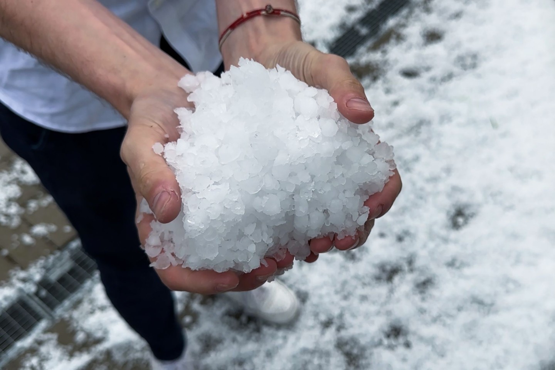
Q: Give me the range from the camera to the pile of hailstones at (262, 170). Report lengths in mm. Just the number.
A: 461
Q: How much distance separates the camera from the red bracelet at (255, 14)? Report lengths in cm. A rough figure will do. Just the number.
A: 55
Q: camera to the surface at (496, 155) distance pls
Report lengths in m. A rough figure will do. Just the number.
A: 0.81
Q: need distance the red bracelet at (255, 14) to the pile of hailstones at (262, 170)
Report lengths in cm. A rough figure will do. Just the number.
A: 16
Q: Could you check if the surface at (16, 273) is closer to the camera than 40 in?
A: yes
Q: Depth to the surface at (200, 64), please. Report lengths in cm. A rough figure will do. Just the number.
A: 56
